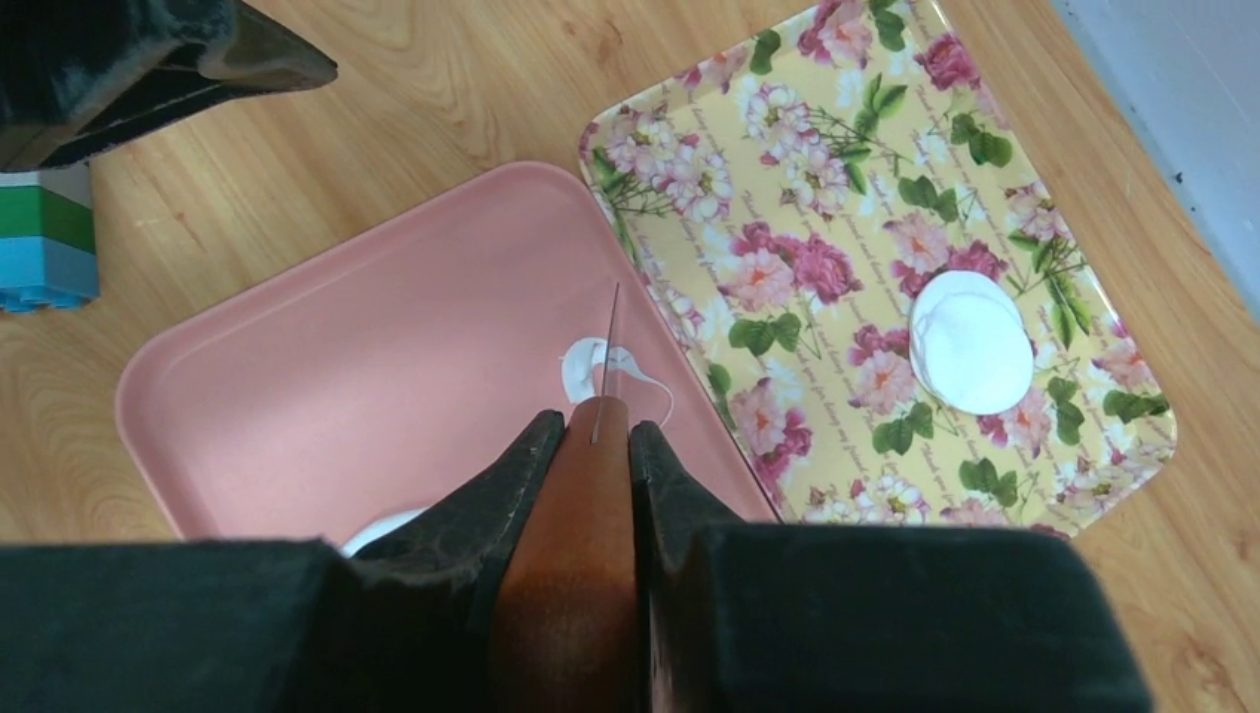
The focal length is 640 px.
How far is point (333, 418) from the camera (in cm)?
27.9
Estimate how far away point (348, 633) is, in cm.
4.1
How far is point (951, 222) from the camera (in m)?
0.335
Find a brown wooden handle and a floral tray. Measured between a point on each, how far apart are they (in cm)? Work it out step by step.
Brown wooden handle: at (566, 608), depth ≈ 7.8 cm
Floral tray: at (812, 174), depth ≈ 32.4 cm
Gap in the image plane ≈ 16.0 cm
Depth gap = 32.4 - 7.8 = 24.6 cm
Straight-line distance = sqrt(gap in the image plane^2 + depth gap^2) = sqrt(16.0^2 + 24.6^2) = 29.3 cm
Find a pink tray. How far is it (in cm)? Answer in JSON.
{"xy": [317, 407], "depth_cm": 27.8}
